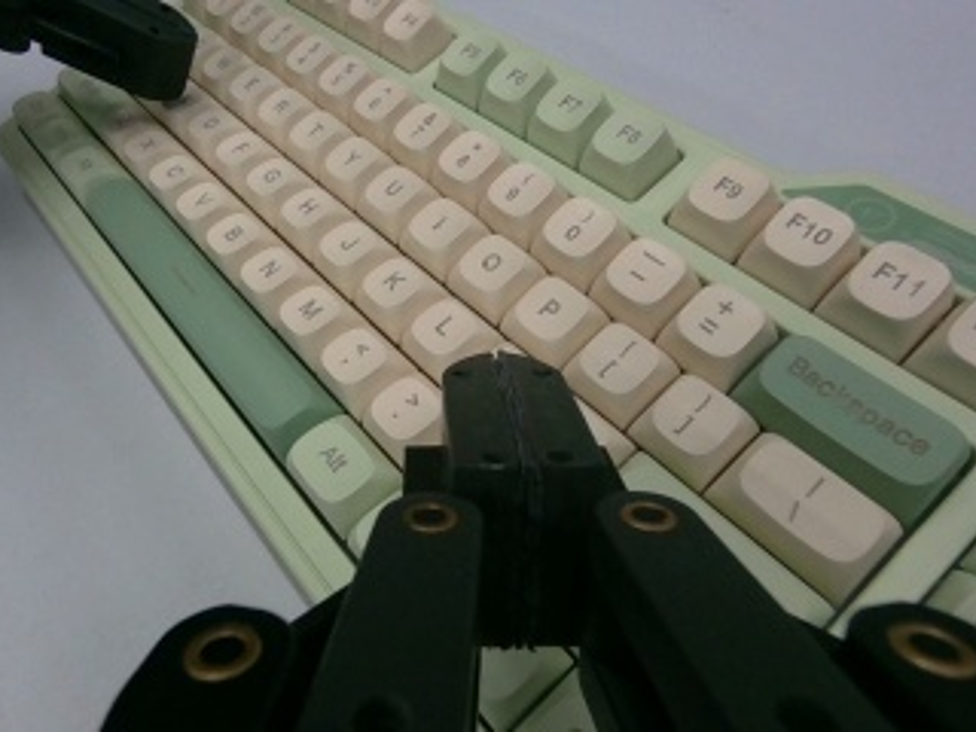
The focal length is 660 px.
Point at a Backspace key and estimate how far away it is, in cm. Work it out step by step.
Position in the image: (852, 407)
Edge pixels: (826, 462), (883, 383)
Apparent size = √((883 - 826)² + (462 - 383)²) = 97 px
Physical size ≈ 1.7 cm
Distance = focal length × physical size / apparent size = 660 × 1.7 / 97 = 11.6 cm
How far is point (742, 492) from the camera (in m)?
0.116
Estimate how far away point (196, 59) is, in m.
0.228
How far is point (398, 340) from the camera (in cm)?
15.4
